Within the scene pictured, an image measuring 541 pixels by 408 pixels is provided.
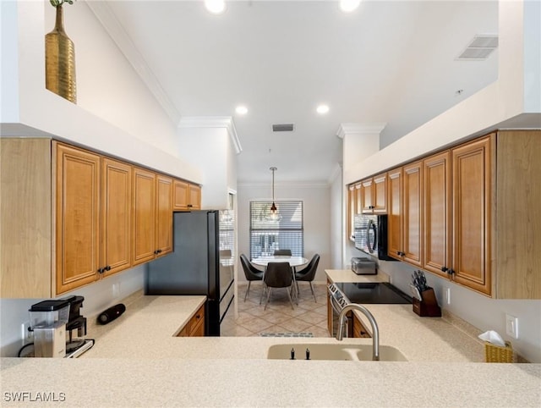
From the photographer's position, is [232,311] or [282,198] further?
[282,198]

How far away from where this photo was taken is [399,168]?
2.16 m

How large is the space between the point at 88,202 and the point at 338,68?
231cm

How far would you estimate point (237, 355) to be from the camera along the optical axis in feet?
5.02

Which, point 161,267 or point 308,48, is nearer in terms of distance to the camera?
point 308,48

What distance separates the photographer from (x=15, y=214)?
3.89ft

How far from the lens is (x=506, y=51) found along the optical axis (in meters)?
1.02

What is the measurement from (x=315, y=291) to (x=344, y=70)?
15.3 ft

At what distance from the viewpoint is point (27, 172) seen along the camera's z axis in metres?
1.18

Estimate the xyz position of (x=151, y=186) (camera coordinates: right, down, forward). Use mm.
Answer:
(-980, -143, 2152)

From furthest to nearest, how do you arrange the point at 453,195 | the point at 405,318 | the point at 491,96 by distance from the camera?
the point at 405,318 > the point at 453,195 > the point at 491,96

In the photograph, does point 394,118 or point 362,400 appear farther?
point 394,118

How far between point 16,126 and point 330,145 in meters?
3.92

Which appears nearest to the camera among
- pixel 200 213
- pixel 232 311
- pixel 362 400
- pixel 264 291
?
pixel 362 400

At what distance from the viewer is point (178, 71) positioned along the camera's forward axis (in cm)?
249

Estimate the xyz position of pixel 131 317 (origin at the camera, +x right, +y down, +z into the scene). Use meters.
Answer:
(-1.11, 0.90, 2.09)

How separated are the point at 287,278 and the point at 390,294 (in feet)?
7.68

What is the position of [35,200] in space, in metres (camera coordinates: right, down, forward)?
(-1.07, -0.02, 1.19)

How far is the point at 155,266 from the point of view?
103 inches

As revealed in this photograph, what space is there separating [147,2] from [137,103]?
34.1 inches

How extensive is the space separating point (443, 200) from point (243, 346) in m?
1.51

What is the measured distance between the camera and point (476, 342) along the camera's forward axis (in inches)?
65.9

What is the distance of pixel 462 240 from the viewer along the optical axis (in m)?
1.38
